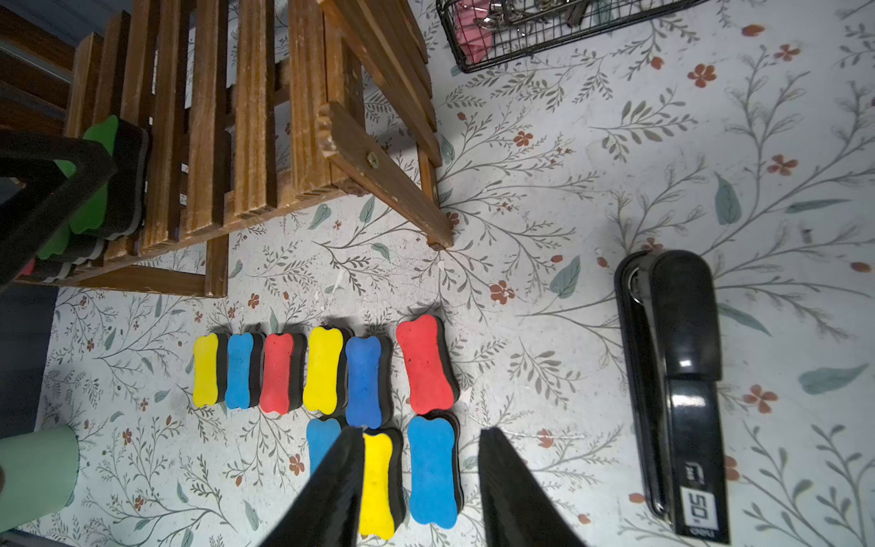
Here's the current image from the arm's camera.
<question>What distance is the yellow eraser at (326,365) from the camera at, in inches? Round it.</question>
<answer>11 inches.</answer>
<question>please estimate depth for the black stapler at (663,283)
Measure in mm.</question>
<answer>167 millimetres.</answer>
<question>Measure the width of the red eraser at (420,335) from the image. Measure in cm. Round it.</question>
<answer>4 centimetres.</answer>
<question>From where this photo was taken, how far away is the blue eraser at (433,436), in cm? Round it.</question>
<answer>24 centimetres.</answer>
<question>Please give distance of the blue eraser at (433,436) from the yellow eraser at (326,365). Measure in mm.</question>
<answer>115 millimetres.</answer>
